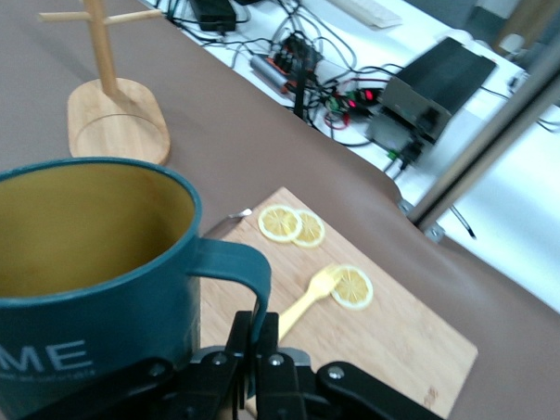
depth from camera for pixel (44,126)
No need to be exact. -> 52 centimeters
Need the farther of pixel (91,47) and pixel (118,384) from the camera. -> pixel (91,47)
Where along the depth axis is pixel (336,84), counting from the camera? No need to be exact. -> 74 centimeters
